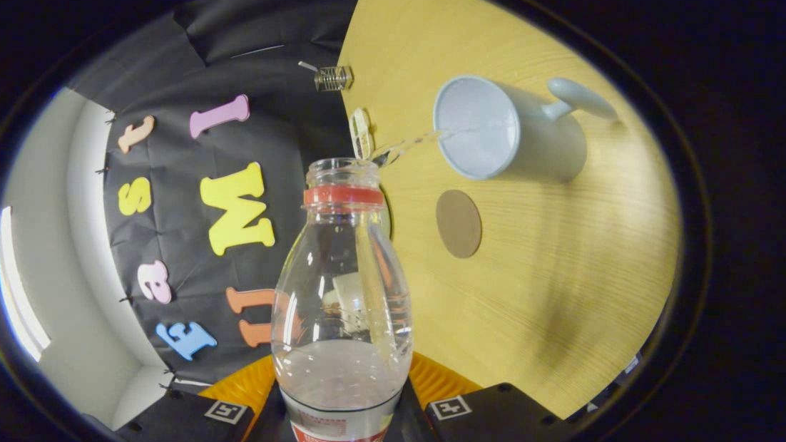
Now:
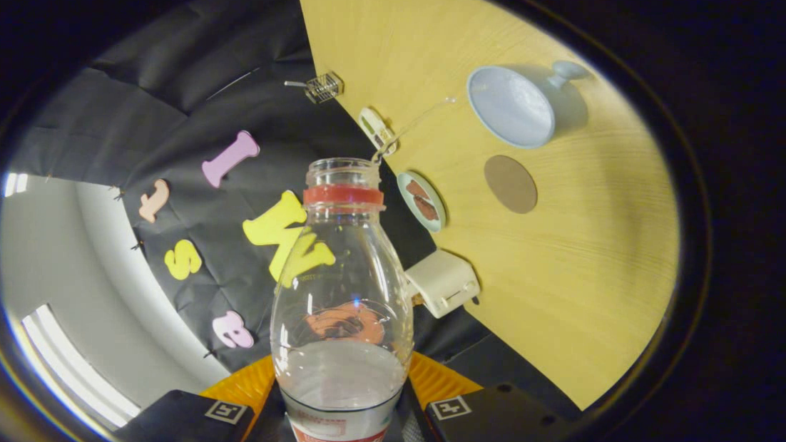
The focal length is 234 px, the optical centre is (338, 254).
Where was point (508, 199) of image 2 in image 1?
[451, 239]
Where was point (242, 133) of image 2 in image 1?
[241, 97]
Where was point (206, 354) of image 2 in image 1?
[123, 299]
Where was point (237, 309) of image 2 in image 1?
[166, 261]
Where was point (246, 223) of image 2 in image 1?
[205, 180]
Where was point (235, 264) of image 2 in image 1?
[180, 216]
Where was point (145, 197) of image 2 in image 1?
[130, 128]
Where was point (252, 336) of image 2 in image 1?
[171, 293]
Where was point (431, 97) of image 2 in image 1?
[421, 115]
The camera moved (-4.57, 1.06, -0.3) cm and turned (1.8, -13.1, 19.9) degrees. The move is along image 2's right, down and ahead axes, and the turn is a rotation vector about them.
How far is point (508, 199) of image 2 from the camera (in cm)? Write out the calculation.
Match in image 1: (451, 239)
Lens distortion: too large to triangulate
Estimated depth: about 25.3 cm
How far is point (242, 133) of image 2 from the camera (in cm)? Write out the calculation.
Match in image 1: (241, 97)
Lens distortion: too large to triangulate
Estimated depth: about 79.3 cm
